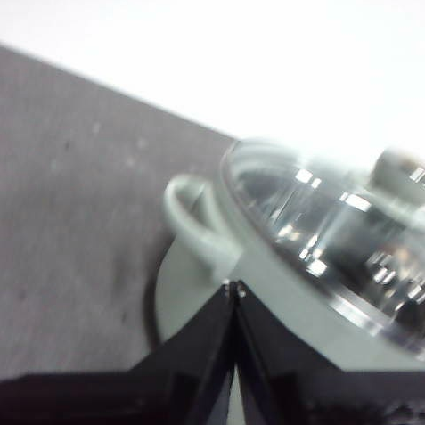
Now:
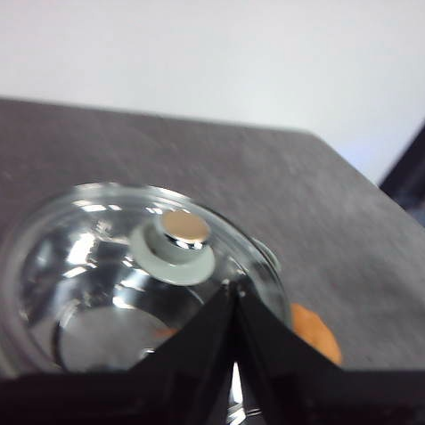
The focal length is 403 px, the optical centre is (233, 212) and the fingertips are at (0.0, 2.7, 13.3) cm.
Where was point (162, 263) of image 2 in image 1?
[388, 196]
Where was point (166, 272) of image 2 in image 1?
[389, 204]
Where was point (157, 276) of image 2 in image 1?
[378, 208]
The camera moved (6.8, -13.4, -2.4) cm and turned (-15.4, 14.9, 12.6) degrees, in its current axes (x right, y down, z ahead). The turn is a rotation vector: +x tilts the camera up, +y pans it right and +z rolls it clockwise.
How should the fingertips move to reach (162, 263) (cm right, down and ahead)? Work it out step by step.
In image 1: (388, 196)
Lens distortion: small
Without the rotation = (388, 196) rotated by (15.4, -14.9, -12.6) degrees = (263, 66)
Disparity in y = 66 - 263 = -197 px
Pixels from centre = 66 - 212 = -146 px
Depth = (focal length * move down - pixels from centre * move ahead) / disparity = (403 * (-13.4) - (-146) * (-2.4)) / (-197) = (-5400.2 - 350.4) / (-197) = -5750.6 / (-197) = 29.2 cm
Right of the camera = (x - centre x) * depth / focal length = (162 - 233) * 29.2 / 403 = -5.1 cm
Down from the camera = (y - centre y) * depth / focal length = (263 - 212) * 29.2 / 403 = 3.7 cm
Offset = (right, down, depth) - fingertips = (-5.1, 3.7, 29.2) - (0.0, 2.7, 13.3) = (-5.1, 1.0, 15.9) cm
Between the fingers? no
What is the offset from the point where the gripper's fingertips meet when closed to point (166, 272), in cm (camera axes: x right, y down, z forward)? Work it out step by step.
In image 1: (389, 204)
Lens distortion: small
Without the rotation = (389, 204) rotated by (15.4, -14.9, -12.6) degrees = (265, 74)
Disparity in y = 74 - 272 = -198 px
Pixels from centre = 74 - 212 = -138 px
Depth = (focal length * move down - pixels from centre * move ahead) / disparity = (403 * (-13.4) - (-138) * (-2.4)) / (-198) = (-5400.2 - 331.2) / (-198) = -5731.4 / (-198) = 28.9 cm
Right of the camera = (x - centre x) * depth / focal length = (166 - 233) * 28.9 / 403 = -4.8 cm
Down from the camera = (y - centre y) * depth / focal length = (272 - 212) * 28.9 / 403 = 4.3 cm
Offset = (right, down, depth) - fingertips = (-4.8, 4.3, 28.9) - (0.0, 2.7, 13.3) = (-4.8, 1.6, 15.6) cm
Between the fingers? no
